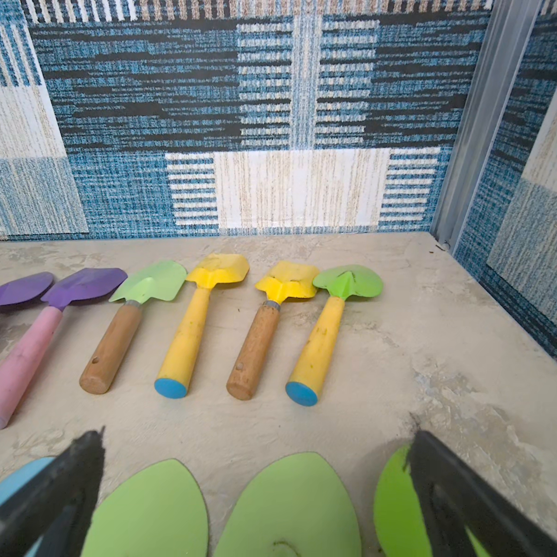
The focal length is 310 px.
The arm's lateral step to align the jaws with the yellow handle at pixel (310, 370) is 0.038 metres to the right.
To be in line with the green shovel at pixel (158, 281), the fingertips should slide 0.113 metres to the left.
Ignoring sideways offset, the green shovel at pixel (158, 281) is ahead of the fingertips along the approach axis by 0.246 metres.
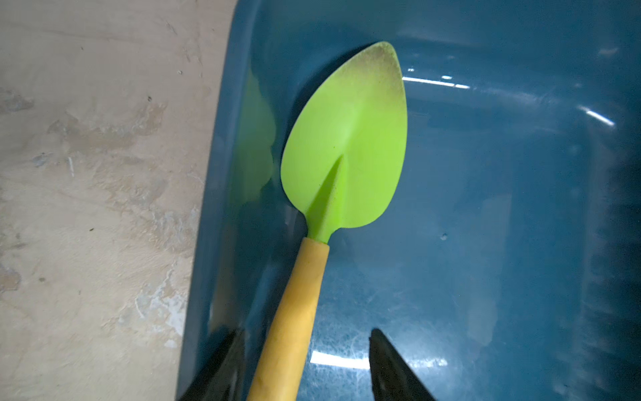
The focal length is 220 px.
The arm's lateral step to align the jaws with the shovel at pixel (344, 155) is 0.019 metres to the right.
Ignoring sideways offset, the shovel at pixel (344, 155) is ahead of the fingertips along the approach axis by 0.061 metres.
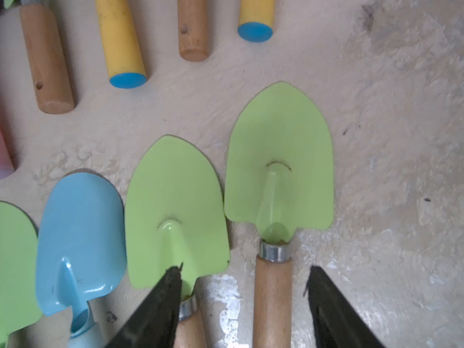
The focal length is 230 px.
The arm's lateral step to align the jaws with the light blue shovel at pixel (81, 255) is 0.112 metres to the left.
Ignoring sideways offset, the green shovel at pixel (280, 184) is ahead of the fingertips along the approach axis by 0.063 metres.
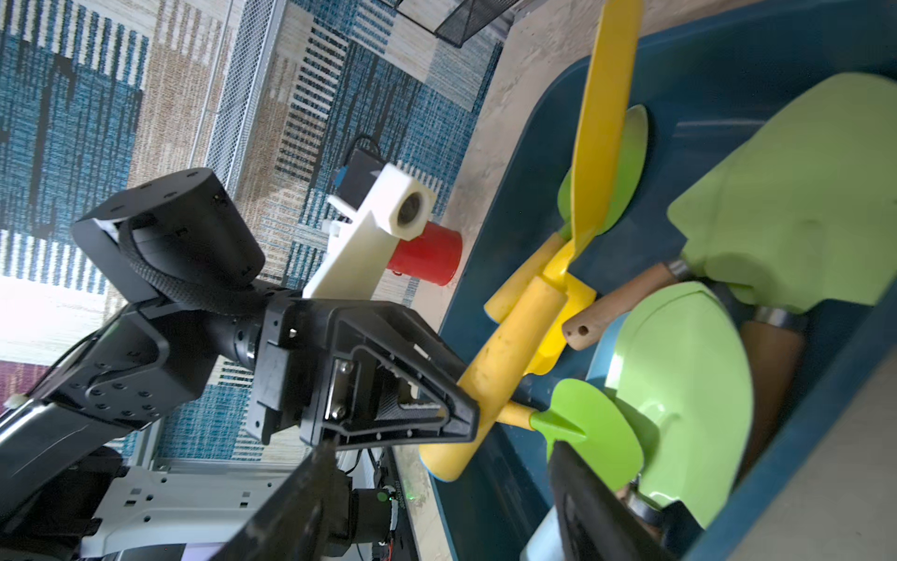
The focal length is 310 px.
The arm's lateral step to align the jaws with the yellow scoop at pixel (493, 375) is 0.022 metres to the right.
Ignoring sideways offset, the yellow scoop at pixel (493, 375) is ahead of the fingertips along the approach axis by 0.050 metres.
